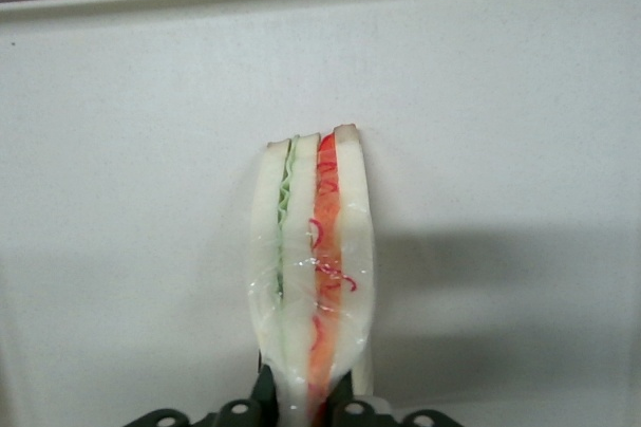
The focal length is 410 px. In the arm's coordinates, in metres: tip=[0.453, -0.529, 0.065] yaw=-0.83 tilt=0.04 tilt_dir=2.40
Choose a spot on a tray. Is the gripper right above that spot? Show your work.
Tray: pixel (512, 110)
Going straight down, the gripper lands at: (310, 376)
Offset right in the picture ≈ 0.096 m
Offset up in the picture ≈ 0.110 m
Picture right, in the arm's axes = (cos(yaw), sin(yaw)) = (cos(-0.83), sin(-0.83)) = (0.675, -0.738)
Picture up, in the arm's axes = (-sin(yaw), cos(yaw)) = (0.738, 0.675)
Move = offset right × picture right + offset up × picture up = 0.096 × (0.675, -0.738) + 0.110 × (0.738, 0.675) = (0.146, 0.003) m
Target = tip + move = (0.453, -0.529) + (0.146, 0.003) = (0.599, -0.526) m
Length of the move = √(0.146² + 0.003²) = 0.146 m
Lined up (within 0.02 m)? 0.146 ≥ 0.02, so no
